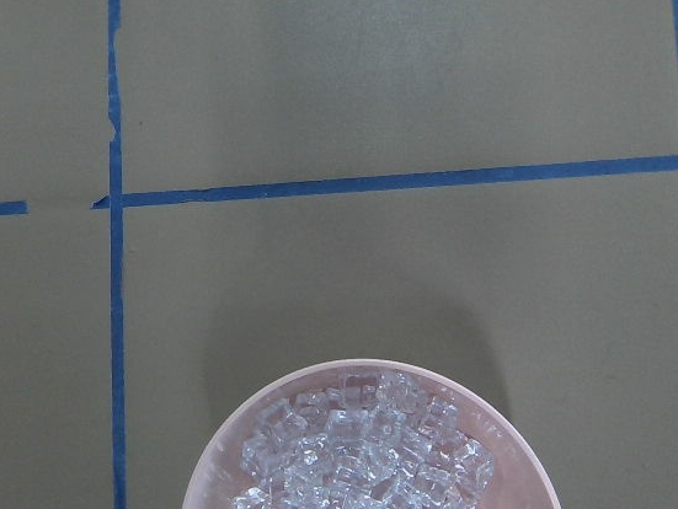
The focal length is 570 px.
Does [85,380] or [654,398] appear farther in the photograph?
[85,380]

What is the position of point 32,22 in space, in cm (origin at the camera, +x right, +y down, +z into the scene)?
(-24.0, -18.2, 43.8)

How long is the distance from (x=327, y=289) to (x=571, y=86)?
21.9cm

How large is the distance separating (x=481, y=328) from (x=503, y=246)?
5.8 cm

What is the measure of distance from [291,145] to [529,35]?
0.604ft

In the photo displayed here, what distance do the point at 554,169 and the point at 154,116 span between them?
0.291m

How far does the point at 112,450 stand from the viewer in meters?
0.415

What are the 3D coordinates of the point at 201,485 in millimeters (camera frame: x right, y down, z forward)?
(-76, 127, 313)

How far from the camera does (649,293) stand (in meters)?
0.381

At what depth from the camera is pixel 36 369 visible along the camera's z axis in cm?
42.4

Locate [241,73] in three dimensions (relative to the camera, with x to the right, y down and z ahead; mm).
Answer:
(-72, -134, 418)

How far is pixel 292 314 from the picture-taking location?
40.5cm

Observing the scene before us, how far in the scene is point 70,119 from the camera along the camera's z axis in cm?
43.1

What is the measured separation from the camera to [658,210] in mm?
383

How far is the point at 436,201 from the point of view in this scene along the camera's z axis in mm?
399

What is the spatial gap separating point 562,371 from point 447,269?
0.102 m

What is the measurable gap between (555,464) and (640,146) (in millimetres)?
220

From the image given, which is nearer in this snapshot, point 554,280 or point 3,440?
point 554,280

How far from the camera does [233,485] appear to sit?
1.149 ft

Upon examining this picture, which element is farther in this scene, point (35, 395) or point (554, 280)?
point (35, 395)

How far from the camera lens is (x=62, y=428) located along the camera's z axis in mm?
419
